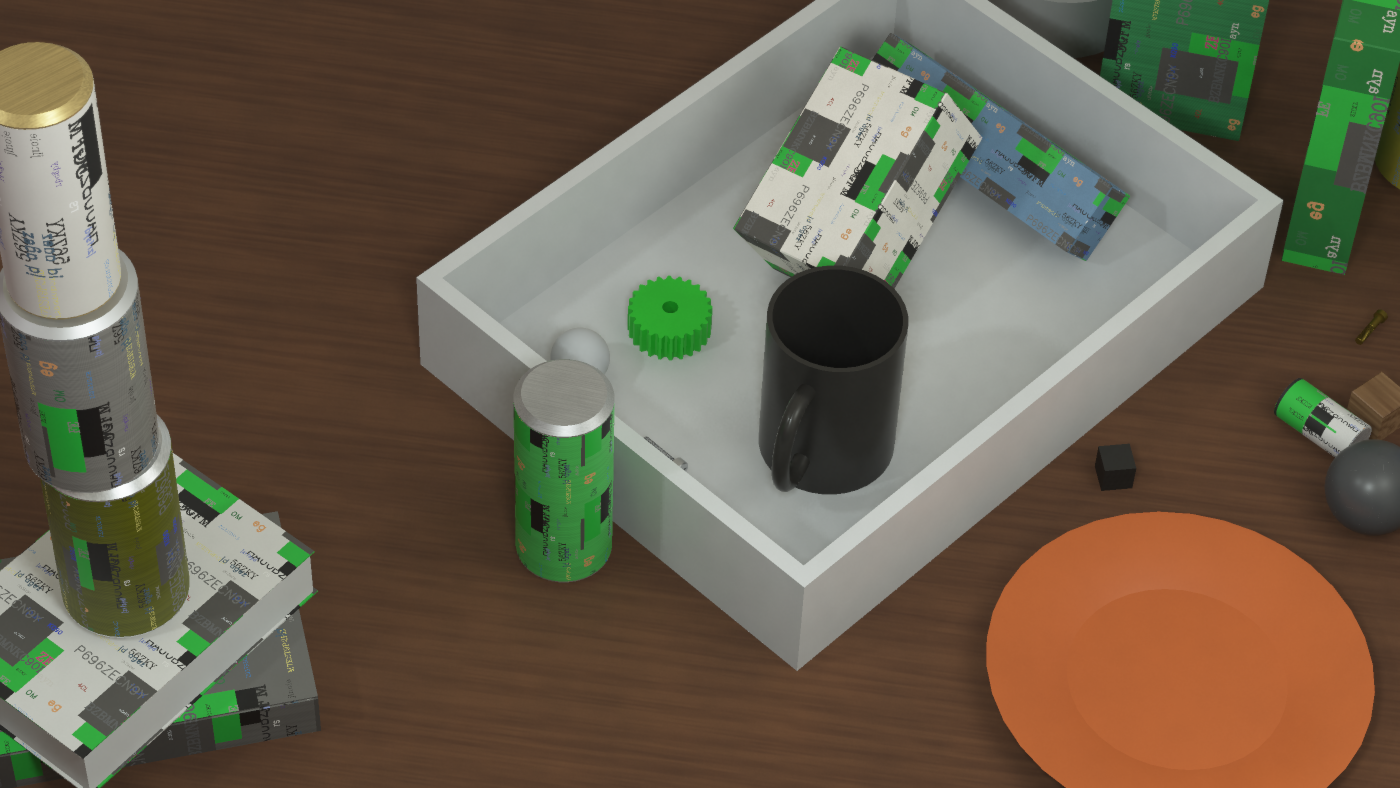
Measured in 3D, the distance from the battery at (x=1320, y=417) to the mug at (x=830, y=406) is 0.3 meters.
Along the camera's viewing axis, the can at (x=54, y=185) is 1.5 meters out.
As the crow flies, the box at (x=1020, y=161) to the can at (x=54, y=185) is 0.7 meters.
Straight-line distance, point (x=65, y=333) to point (x=255, y=251): 0.5 meters.
Seen from the camera, the box at (x=1020, y=161) lies at a depth of 2.1 meters.
